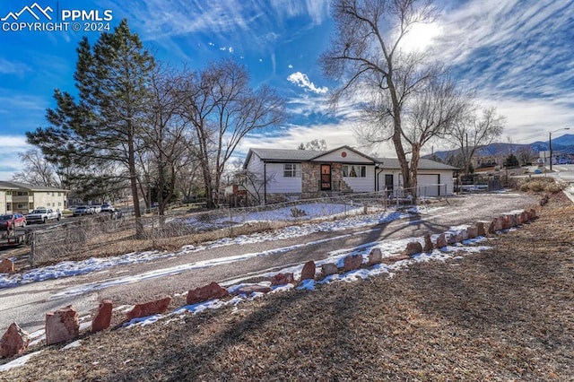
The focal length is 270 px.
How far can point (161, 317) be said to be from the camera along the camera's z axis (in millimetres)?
3449

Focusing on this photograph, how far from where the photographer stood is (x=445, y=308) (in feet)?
10.8

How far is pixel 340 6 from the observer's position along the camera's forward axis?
49.9 feet

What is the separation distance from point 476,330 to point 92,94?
1661 cm

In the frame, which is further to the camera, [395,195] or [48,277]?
[395,195]

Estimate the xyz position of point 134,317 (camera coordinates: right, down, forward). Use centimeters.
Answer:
(-197, 164, 350)

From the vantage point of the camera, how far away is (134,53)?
529 inches

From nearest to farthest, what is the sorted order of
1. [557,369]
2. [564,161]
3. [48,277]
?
[557,369], [48,277], [564,161]

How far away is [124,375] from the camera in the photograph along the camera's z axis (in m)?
2.31

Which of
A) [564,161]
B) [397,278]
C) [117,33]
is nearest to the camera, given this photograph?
[397,278]

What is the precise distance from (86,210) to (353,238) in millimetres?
39299

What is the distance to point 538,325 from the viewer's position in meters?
2.86

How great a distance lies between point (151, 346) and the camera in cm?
275

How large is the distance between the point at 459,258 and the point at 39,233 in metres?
10.9

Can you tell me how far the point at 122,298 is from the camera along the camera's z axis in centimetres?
466

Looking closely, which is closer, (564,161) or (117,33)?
(117,33)

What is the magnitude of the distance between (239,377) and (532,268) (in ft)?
16.4

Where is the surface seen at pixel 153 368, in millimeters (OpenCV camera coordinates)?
(-1177, 1565, 2387)

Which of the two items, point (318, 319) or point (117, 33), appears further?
point (117, 33)

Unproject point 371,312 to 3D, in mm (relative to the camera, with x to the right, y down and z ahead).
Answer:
(1006, 1442, 3205)

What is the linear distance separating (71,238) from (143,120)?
5217 mm

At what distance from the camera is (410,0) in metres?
14.6

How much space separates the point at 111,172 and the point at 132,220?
6.38 m
